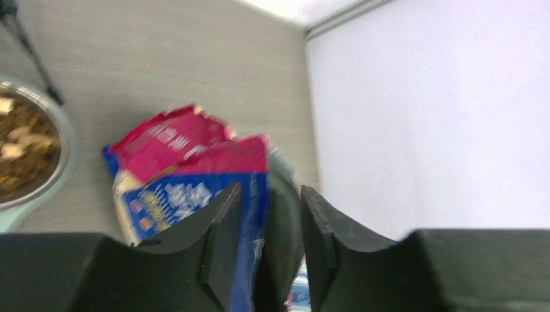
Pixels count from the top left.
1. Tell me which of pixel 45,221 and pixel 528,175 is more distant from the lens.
Pixel 528,175
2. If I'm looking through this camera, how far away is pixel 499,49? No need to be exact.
52 centimeters
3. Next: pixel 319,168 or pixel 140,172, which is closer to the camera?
Pixel 140,172
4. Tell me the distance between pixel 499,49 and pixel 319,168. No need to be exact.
44 centimeters
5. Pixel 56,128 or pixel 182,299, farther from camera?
Pixel 56,128
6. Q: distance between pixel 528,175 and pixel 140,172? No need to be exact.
63 centimeters
